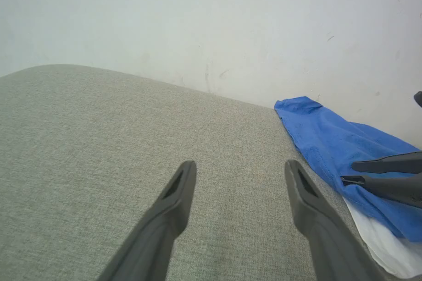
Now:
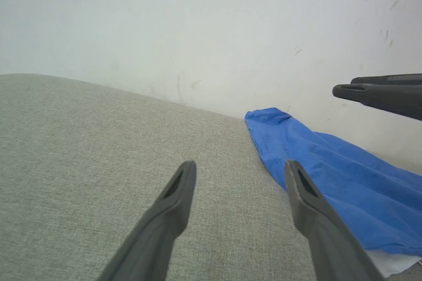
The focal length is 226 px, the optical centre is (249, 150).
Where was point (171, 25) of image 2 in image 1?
[201, 14]
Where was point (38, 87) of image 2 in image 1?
[77, 77]
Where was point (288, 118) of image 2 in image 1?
[319, 107]
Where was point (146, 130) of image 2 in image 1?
[182, 117]
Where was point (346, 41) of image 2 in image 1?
[383, 25]
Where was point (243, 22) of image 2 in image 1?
[274, 8]
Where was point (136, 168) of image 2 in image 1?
[176, 153]
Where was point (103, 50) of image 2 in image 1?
[135, 41]
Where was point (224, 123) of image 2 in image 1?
[255, 111]
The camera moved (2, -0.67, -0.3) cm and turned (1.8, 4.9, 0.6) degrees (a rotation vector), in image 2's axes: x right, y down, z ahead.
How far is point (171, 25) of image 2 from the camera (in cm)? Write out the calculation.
Match in image 1: (201, 14)
Lens distortion: small
Without the rotation = (201, 14) rotated by (-1.8, -4.9, -0.6) degrees = (180, 21)
Shift in x = 180 − 171 = 9 px, too small to triangulate
Depth ≈ 45.0 cm
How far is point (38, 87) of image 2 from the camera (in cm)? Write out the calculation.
Match in image 1: (77, 77)
Lens distortion: too large to triangulate
Depth ≈ 32.9 cm
